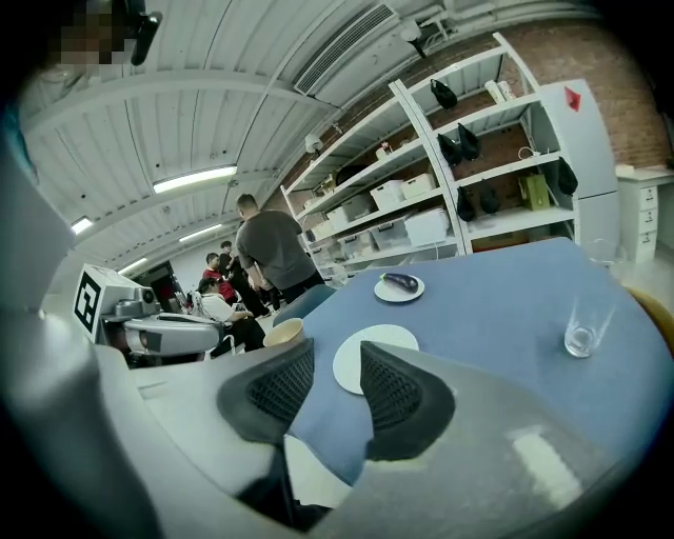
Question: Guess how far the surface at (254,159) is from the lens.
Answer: 2404 mm from the camera.

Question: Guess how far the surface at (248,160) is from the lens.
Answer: 2338 mm from the camera.

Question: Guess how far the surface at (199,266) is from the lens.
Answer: 4308 mm from the camera.

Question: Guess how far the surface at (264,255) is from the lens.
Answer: 1290 mm from the camera.

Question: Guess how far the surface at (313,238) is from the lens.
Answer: 2244 mm from the camera.

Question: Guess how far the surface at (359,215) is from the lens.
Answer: 1669 mm from the camera.

